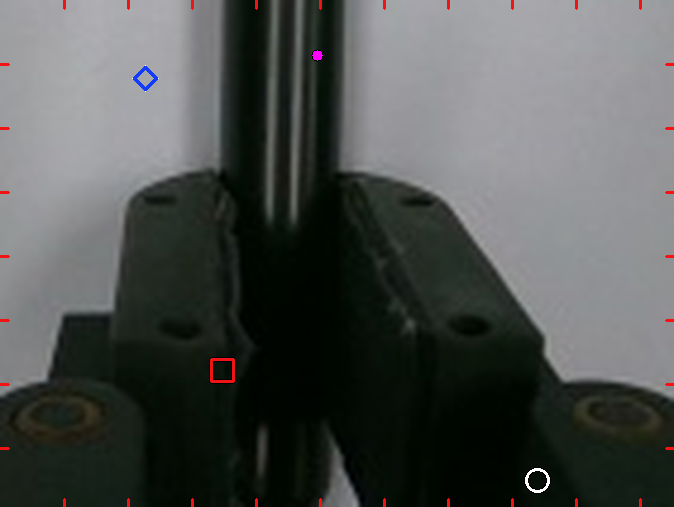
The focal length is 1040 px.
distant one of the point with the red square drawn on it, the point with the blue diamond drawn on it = The point with the blue diamond drawn on it
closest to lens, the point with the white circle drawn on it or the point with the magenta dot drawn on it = The point with the white circle drawn on it
